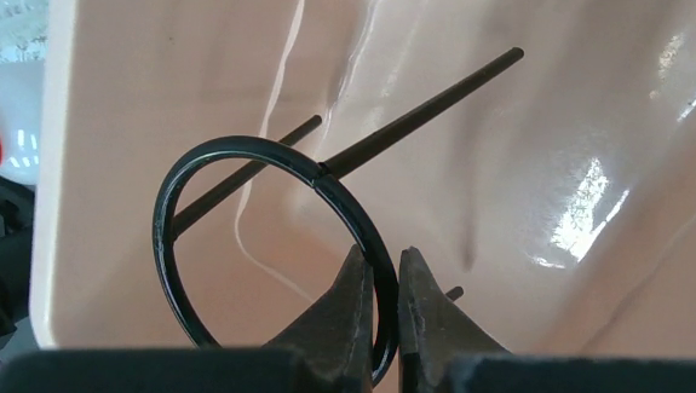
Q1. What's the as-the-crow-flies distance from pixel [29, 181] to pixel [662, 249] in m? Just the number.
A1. 0.301

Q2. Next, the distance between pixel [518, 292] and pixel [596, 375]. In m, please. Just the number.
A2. 0.255

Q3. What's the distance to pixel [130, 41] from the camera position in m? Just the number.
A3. 0.168

